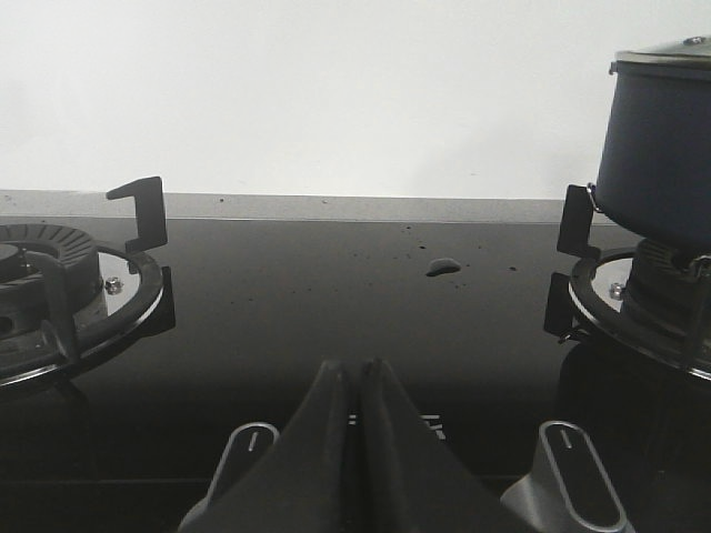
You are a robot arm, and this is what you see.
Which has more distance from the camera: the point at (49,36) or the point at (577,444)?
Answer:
point at (49,36)
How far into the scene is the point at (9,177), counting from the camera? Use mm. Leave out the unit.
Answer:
549
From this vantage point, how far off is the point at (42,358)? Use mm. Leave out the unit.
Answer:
270
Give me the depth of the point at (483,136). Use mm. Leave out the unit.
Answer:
554
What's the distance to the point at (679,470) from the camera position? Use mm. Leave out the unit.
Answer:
223
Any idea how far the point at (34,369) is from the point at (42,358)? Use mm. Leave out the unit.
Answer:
6
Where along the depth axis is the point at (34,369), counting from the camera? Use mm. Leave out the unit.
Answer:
269
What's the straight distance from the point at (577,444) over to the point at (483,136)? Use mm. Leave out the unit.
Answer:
425
